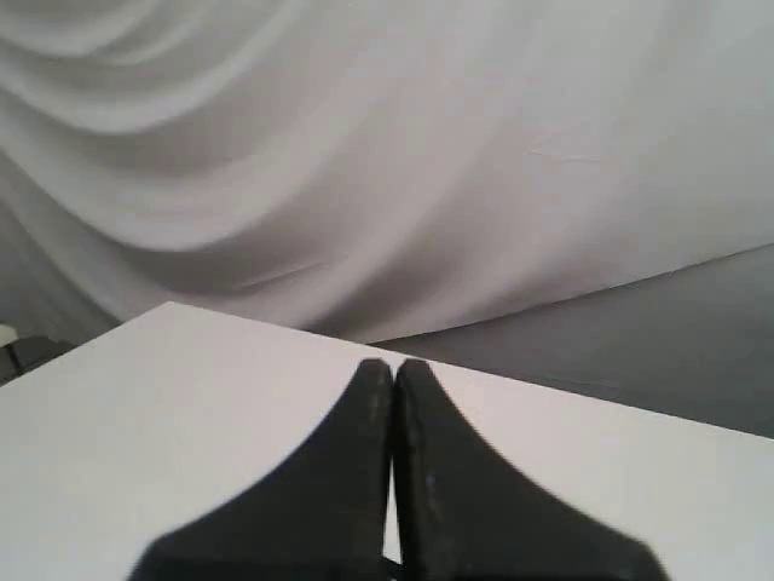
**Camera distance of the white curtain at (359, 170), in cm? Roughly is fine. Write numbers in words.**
eighty-nine centimetres

